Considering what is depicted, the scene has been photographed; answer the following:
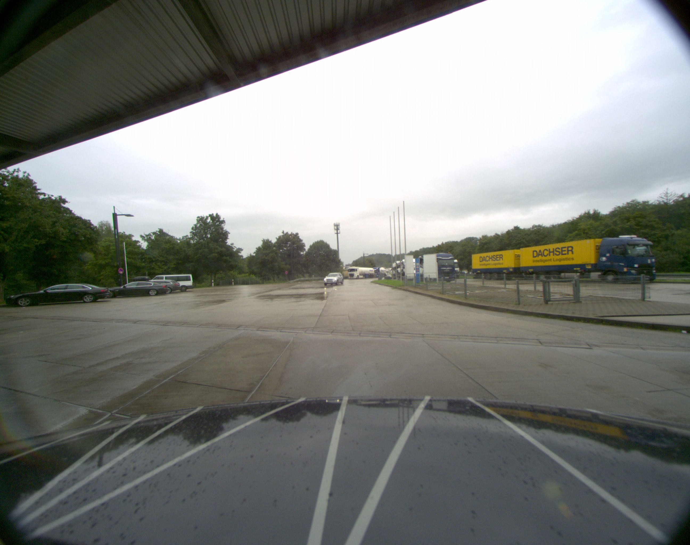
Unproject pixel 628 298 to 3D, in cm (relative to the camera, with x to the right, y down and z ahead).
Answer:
(1065, 88, 914)

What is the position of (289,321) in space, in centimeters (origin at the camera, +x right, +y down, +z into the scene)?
(-200, 163, 851)

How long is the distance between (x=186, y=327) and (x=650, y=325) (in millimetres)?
12978

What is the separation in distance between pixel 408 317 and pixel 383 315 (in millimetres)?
954

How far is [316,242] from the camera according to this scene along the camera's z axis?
221 feet

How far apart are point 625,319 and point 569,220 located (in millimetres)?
45323

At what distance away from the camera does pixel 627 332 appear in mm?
5845

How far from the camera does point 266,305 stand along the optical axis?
13202 millimetres

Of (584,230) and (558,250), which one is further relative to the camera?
(584,230)

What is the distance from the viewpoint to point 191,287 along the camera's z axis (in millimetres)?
28414

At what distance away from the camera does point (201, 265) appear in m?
41.4

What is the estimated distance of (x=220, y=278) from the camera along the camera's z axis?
185ft

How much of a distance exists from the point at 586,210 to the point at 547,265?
85.7ft

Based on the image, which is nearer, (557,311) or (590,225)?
(557,311)

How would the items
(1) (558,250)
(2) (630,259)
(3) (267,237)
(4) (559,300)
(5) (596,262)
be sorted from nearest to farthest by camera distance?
(4) (559,300) → (2) (630,259) → (5) (596,262) → (1) (558,250) → (3) (267,237)

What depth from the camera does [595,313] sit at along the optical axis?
24.4 ft

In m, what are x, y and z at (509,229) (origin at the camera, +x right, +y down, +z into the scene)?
(36.93, -10.28, 54.70)

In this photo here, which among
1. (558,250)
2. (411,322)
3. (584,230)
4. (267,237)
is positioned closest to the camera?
(411,322)

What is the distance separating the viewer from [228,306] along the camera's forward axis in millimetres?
13309

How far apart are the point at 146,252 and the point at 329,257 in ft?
139

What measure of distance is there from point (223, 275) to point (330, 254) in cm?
2642

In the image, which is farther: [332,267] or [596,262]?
[332,267]

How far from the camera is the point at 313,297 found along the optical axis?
17175mm
